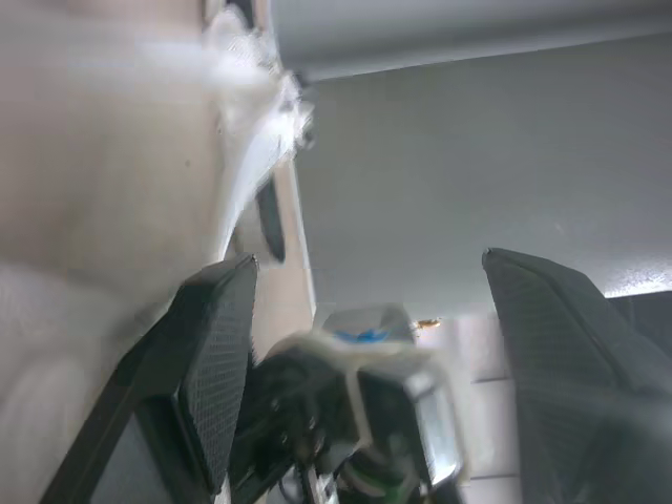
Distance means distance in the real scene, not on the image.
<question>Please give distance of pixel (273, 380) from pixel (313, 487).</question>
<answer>48 millimetres.</answer>
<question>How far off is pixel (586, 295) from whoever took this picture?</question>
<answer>70 millimetres.</answer>
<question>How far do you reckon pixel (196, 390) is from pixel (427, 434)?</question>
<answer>110 millimetres.</answer>
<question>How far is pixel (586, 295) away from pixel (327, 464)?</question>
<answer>141 millimetres.</answer>
